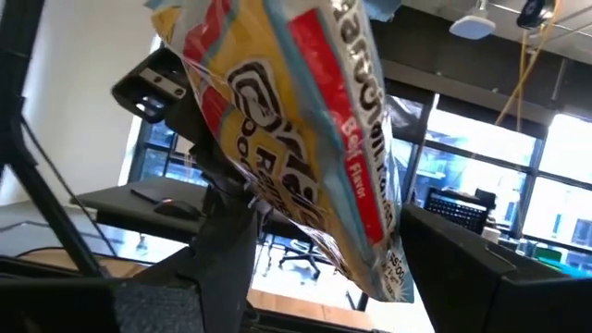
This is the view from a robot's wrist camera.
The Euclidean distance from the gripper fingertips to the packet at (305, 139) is 4.6 cm.
